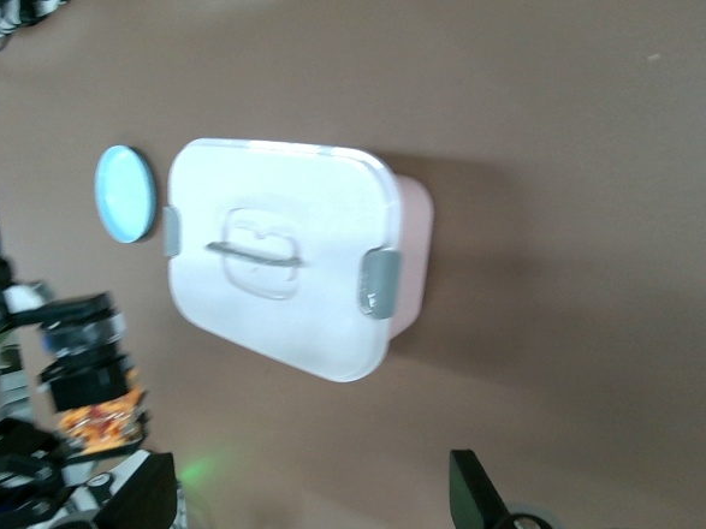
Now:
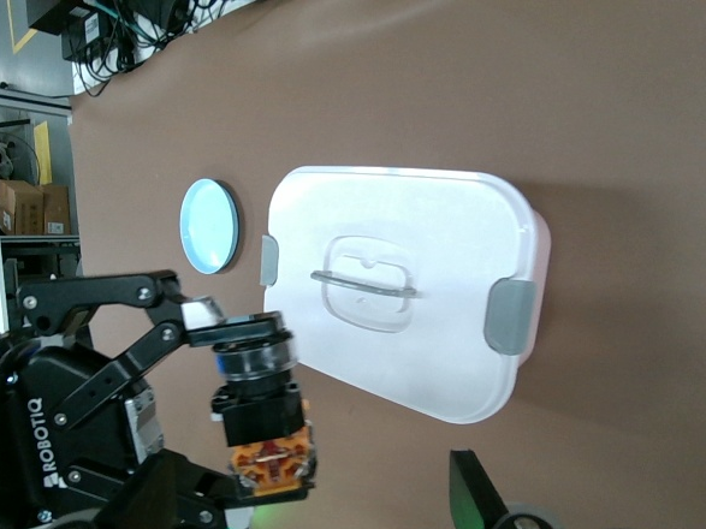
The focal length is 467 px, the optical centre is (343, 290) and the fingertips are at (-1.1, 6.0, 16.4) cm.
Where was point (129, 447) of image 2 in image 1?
out of view
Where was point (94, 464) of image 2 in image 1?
out of view
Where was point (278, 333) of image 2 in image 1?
[100, 312]
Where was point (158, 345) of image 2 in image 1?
out of view
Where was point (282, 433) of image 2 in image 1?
[103, 399]
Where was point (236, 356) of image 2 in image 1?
[61, 333]
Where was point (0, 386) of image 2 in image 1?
out of view
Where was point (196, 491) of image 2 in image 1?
[36, 453]
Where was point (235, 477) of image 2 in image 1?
[65, 438]
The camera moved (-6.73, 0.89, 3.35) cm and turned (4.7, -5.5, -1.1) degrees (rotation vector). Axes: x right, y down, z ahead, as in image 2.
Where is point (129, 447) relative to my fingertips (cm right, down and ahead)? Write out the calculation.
Match in image 1: out of view, so can't triangulate
Depth by eye: about 19.5 cm
Right of the camera = (x - centre x) * depth / focal length = (129 - 343) * 19.5 / 467 = -8.9 cm
Down from the camera = (y - centre y) * depth / focal length = (447 - 290) * 19.5 / 467 = 6.6 cm
Offset = (right, down, depth) - fingertips = (-8.9, 6.6, 19.5) - (-1.1, 6.0, 16.4) = (-7.8, 0.6, 3.1) cm
If I closed now, would that point be between the fingertips? no
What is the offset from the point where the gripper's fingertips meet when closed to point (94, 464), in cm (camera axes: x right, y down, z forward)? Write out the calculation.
Match in image 1: out of view, so can't triangulate
Depth by eye: about 19.4 cm
Right of the camera: about -10.5 cm
Down from the camera: about 7.3 cm
Offset = (right, down, depth) - fingertips = (-10.5, 7.3, 19.4) - (-1.1, 6.0, 16.4) = (-9.4, 1.3, 3.0) cm
If I closed now, would that point be between the fingertips? no
